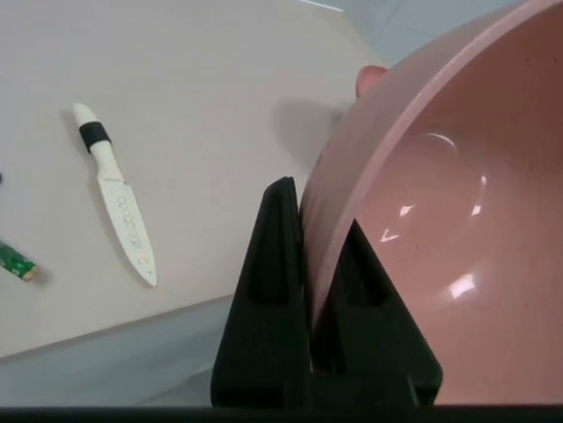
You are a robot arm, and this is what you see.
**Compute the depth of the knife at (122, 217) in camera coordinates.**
about 13.2 inches

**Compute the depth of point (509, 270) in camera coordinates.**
about 6.5 inches

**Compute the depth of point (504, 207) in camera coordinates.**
about 6.4 inches

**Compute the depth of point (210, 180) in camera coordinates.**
about 16.5 inches

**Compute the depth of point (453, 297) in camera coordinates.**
about 6.6 inches

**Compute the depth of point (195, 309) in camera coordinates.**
about 12.8 inches

